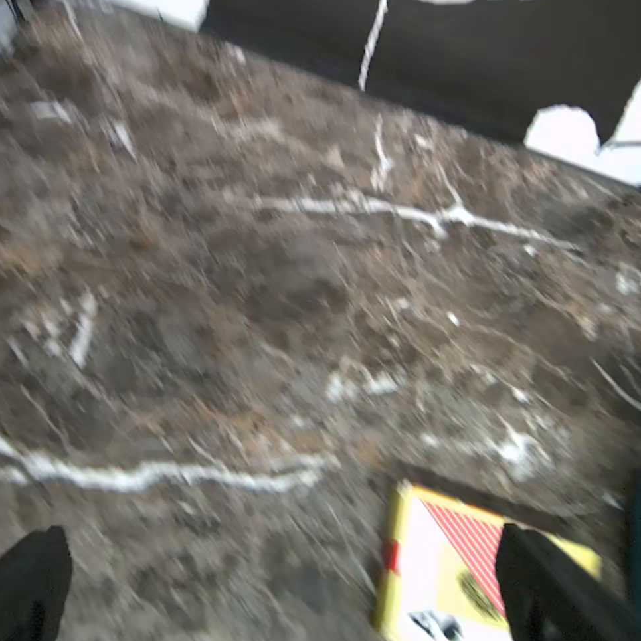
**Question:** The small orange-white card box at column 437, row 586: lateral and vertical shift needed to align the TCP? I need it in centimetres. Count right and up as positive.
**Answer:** 7.3, -12.3

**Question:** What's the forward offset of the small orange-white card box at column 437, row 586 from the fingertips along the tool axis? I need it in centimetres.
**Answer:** 7.0

